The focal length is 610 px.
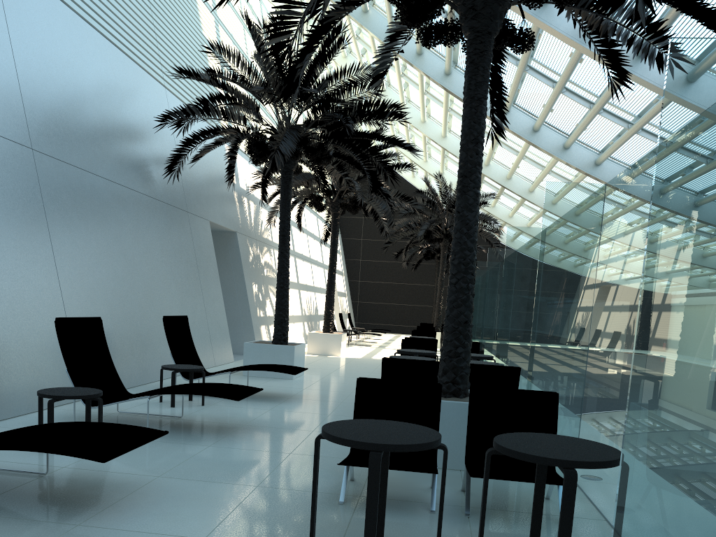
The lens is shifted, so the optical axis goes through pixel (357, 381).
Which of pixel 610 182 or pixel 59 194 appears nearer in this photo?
pixel 610 182

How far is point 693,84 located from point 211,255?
40.4ft

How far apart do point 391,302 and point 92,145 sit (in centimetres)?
2767

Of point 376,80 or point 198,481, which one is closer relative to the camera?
point 198,481

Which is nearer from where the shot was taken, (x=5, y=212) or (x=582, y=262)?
(x=582, y=262)

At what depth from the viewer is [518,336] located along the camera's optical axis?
827 centimetres

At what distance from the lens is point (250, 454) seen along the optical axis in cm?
584

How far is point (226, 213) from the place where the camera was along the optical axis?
15.4m

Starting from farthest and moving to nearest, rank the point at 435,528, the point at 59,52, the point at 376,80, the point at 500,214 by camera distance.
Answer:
the point at 500,214, the point at 59,52, the point at 376,80, the point at 435,528

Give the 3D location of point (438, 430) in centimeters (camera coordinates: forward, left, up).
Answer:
(496, -65, -39)

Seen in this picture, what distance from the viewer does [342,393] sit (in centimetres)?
1028

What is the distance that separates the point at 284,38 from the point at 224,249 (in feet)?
37.7

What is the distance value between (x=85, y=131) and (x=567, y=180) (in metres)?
15.3

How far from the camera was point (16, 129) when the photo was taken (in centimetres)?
756

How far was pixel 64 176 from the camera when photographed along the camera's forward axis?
27.7ft

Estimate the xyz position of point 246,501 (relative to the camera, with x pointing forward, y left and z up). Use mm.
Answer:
(4451, 814, -874)

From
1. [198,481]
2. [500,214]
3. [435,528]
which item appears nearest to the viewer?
[435,528]

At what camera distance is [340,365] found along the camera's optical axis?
49.5 feet

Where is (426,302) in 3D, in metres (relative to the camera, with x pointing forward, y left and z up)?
(36.03, -4.03, 4.70)

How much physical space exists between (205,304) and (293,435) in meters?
7.11

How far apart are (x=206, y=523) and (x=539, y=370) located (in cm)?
321

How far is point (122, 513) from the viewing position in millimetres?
4059

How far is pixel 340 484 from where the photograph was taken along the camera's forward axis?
5017mm
